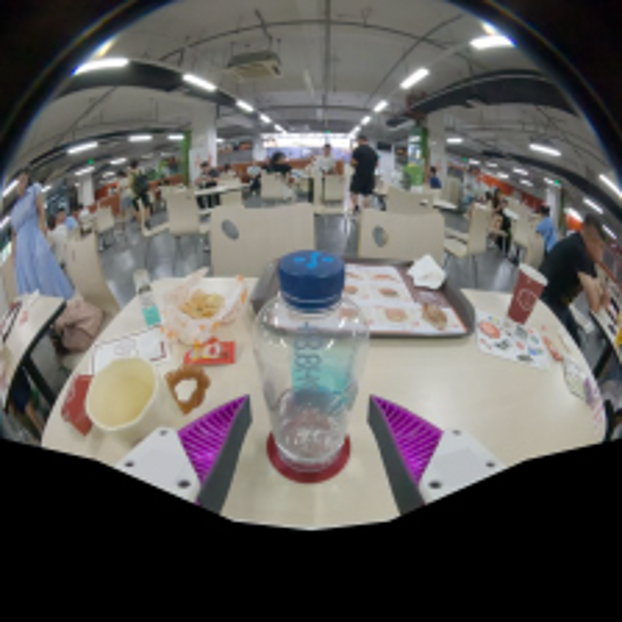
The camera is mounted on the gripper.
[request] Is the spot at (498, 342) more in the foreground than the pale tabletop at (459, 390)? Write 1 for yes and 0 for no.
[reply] 0
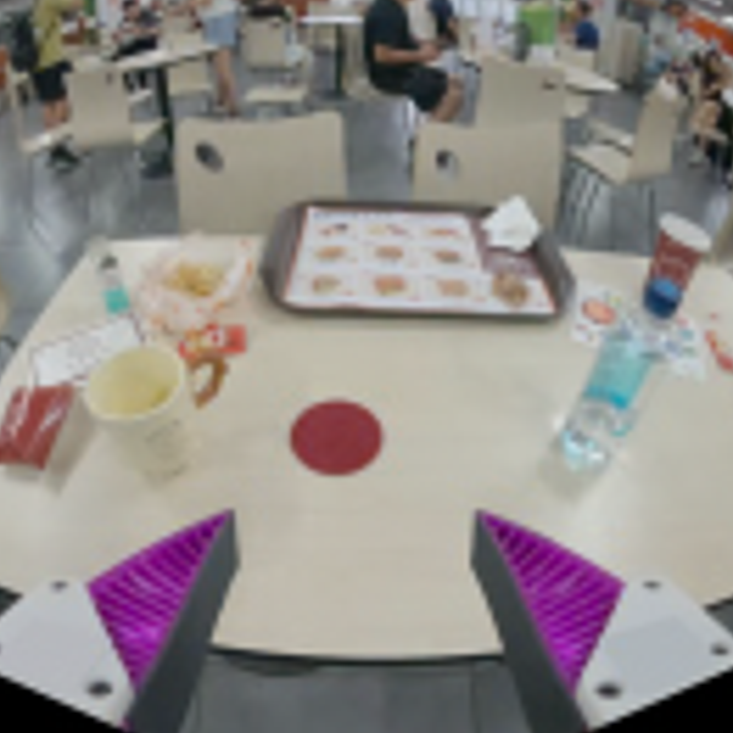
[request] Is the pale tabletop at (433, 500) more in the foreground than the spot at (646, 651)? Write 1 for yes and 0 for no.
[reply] 0
